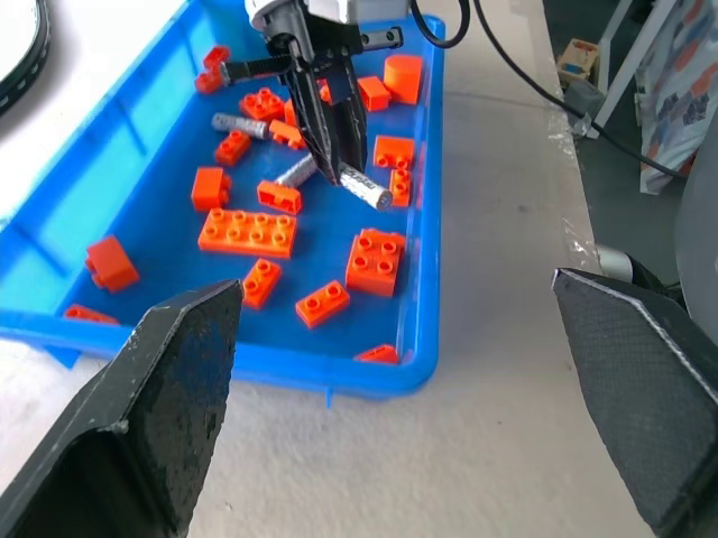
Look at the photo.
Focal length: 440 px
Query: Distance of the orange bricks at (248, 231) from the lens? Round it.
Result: About 0.29 m.
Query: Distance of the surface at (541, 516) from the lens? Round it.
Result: About 0.21 m.
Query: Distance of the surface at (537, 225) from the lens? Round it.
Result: About 0.32 m.
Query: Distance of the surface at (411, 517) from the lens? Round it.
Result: About 0.21 m.
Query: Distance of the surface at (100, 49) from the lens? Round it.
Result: About 0.43 m.
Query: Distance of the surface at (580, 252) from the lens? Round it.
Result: About 0.31 m.
